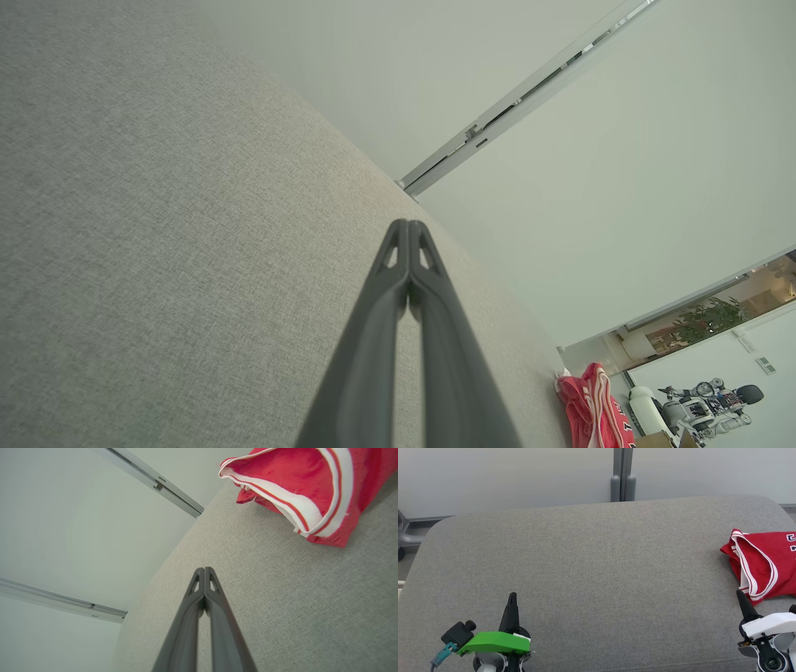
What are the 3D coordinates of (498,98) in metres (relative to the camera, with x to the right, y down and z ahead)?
(0.250, -0.289, 0.755)

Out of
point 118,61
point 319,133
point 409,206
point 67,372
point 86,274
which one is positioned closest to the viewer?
point 67,372

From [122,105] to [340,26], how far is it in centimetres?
58.8

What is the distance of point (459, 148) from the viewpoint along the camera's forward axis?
2.755ft

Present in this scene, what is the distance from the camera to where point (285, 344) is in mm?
204

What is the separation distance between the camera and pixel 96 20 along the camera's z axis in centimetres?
23.3

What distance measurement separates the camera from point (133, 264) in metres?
0.163

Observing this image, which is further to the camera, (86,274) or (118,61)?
(118,61)

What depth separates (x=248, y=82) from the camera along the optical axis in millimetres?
345

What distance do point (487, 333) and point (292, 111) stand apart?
397mm

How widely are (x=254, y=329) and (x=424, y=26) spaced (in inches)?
27.70

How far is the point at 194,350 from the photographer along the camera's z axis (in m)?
0.165

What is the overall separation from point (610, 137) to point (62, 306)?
39.89 inches

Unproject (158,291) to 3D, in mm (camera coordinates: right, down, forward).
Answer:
(-134, 43, 165)

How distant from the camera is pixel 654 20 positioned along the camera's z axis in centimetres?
64.0

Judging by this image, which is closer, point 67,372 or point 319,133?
point 67,372

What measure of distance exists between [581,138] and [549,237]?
33.2 cm

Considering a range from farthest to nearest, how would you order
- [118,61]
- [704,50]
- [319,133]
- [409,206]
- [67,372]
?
[704,50] > [409,206] > [319,133] > [118,61] > [67,372]

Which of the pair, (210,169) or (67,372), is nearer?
(67,372)

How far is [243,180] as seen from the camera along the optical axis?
25.1 cm

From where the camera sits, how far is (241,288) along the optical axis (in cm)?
20.1

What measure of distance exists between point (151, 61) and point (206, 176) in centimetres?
12.5

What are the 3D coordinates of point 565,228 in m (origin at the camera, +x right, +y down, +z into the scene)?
(0.539, 0.045, 0.969)
